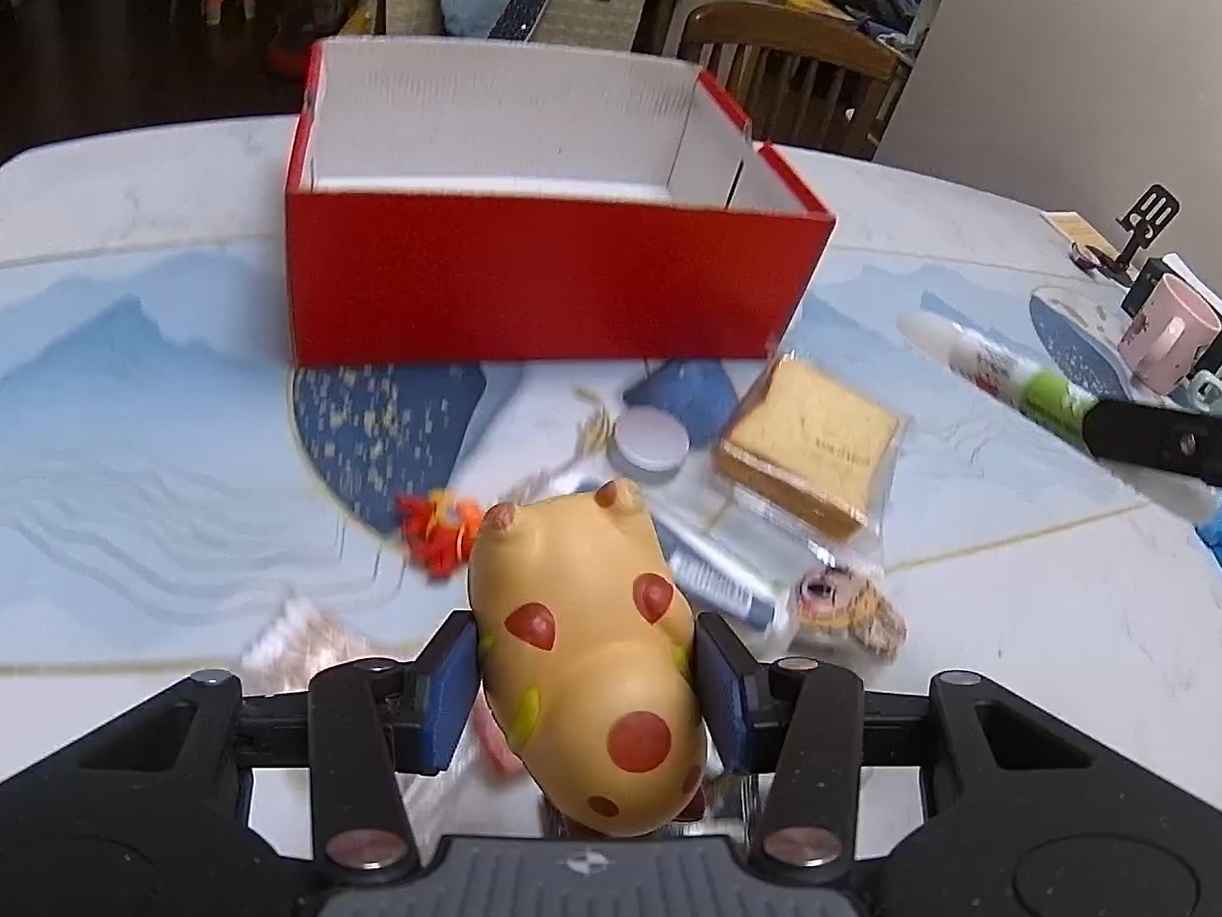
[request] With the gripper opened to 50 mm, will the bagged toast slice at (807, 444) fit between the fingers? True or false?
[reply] false
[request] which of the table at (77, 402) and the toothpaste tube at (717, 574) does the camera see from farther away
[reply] The table, I'd say.
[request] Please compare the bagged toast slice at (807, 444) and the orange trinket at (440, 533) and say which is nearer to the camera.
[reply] The orange trinket, it seems.
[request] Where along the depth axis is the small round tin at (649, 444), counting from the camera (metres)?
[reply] 0.364 m from the camera.
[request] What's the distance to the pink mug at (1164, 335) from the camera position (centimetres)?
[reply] It's about 51.3 cm away.
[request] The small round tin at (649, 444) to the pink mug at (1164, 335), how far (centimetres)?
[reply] approx 52.1 cm
